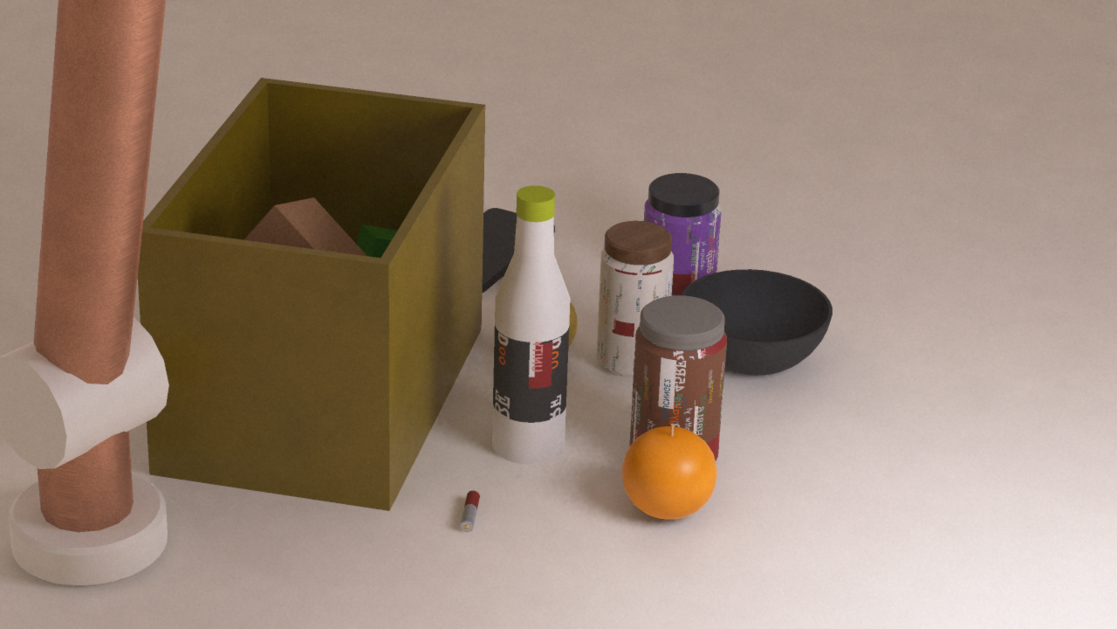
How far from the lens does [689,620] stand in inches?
70.78

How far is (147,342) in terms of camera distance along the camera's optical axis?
70.36 inches

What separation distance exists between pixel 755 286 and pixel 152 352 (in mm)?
614

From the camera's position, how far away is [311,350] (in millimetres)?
1855

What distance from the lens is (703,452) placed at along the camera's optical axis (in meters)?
1.889

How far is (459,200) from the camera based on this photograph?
6.596 ft

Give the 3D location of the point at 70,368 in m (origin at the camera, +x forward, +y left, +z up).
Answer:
(1.736, 0.350, -0.038)

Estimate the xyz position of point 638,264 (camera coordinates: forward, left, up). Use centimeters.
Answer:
(204.6, -6.7, 4.2)

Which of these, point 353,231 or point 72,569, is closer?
point 72,569

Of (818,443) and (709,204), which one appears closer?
(818,443)

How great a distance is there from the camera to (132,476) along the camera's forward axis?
1880mm

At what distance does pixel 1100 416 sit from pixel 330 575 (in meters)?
0.688

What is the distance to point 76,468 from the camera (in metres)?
1.784

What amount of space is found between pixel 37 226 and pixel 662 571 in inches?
31.15

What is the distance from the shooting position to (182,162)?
2.445 metres

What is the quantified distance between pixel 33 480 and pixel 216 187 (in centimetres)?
28.0

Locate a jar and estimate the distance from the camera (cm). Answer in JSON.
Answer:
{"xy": [679, 368], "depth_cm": 191.0}

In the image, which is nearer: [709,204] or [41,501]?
[41,501]
